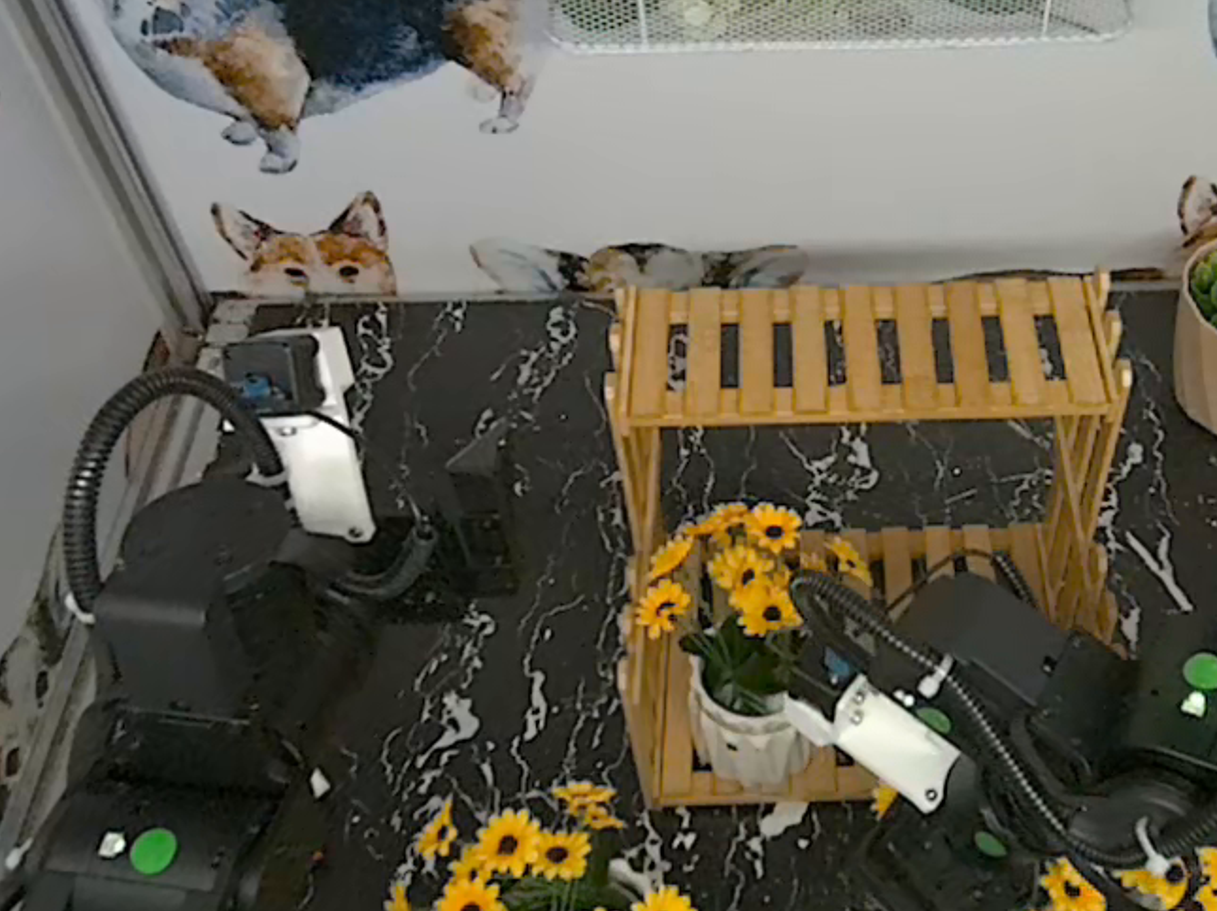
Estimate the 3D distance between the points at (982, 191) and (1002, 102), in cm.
10.5
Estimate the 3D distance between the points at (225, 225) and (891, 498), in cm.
62.0
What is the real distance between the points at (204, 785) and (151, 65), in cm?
75.2
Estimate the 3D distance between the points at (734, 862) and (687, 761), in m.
0.072
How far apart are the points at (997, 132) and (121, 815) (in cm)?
84.8
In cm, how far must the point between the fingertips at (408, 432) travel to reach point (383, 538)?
10.6
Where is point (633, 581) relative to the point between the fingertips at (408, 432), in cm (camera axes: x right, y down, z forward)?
9.2, 9.3, 16.1
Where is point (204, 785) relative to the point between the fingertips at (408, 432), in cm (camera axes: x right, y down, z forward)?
-2.5, 12.8, -17.9
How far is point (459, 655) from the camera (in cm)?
101.4
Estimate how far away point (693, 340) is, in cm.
82.6
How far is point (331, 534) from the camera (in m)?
0.601
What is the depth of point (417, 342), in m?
1.213
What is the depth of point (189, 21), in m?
1.062
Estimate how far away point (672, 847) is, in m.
0.922
